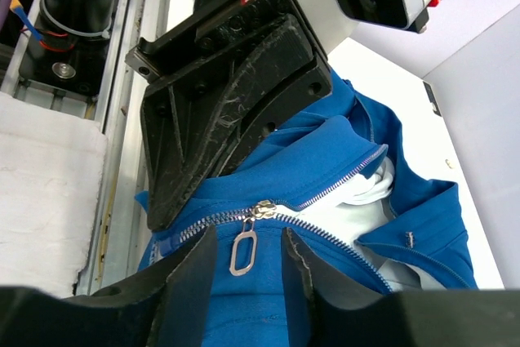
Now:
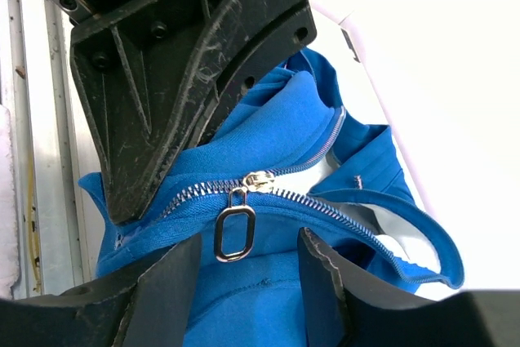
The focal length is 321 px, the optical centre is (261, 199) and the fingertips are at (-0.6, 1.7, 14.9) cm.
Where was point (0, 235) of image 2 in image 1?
[80, 231]
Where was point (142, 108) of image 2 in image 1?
[180, 145]
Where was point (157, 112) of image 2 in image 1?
[191, 148]
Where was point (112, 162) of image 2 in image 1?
[156, 183]
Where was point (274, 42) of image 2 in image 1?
[290, 95]
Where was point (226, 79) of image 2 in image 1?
[247, 124]
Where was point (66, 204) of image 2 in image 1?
[133, 216]
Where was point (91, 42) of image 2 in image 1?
[156, 96]
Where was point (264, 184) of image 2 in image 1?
[268, 212]
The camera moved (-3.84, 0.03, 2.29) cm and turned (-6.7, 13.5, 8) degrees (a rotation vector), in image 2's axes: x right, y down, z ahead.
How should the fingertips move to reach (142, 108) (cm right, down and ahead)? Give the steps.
Match in image 1: (180, 145)
Lens distortion: small
Corrected for the turn = (180, 145) rotated by (6.7, -13.5, -8) degrees = (79, 117)
Disparity in x = 79 - 142 = -63 px
Pixels from centre = 79 - 261 = -182 px
Depth = (focal length * move right - pixels from centre * move ahead) / disparity = (321 * (-3.84) - (-182) * 2.29) / (-63) = (-1232.64 - (-416.78)) / (-63) = -815.86 / (-63) = 13.0 cm
Right of the camera = (x - centre x) * depth / focal length = (142 - 261) * 13.0 / 321 = -4.8 cm
Down from the camera = (y - centre y) * depth / focal length = (108 - 199) * 13.0 / 321 = -3.7 cm
Offset = (right, down, depth) - fingertips = (-4.8, -3.7, 13.0) - (-0.6, 1.7, 14.9) = (-4.2, -5.4, -1.9) cm
Between the fingers? no
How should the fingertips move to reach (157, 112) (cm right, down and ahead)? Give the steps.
Match in image 1: (191, 148)
Lens distortion: small
Corrected for the turn = (191, 148) rotated by (6.7, -13.5, -8) degrees = (93, 119)
Disparity in x = 93 - 157 = -64 px
Pixels from centre = 93 - 261 = -168 px
Depth = (focal length * move right - pixels from centre * move ahead) / disparity = (321 * (-3.84) - (-168) * 2.29) / (-64) = (-1232.64 - (-384.72)) / (-64) = -847.92 / (-64) = 13.2 cm
Right of the camera = (x - centre x) * depth / focal length = (157 - 261) * 13.2 / 321 = -4.3 cm
Down from the camera = (y - centre y) * depth / focal length = (112 - 199) * 13.2 / 321 = -3.6 cm
Offset = (right, down, depth) - fingertips = (-4.3, -3.6, 13.2) - (-0.6, 1.7, 14.9) = (-3.7, -5.3, -1.7) cm
Between the fingers? no
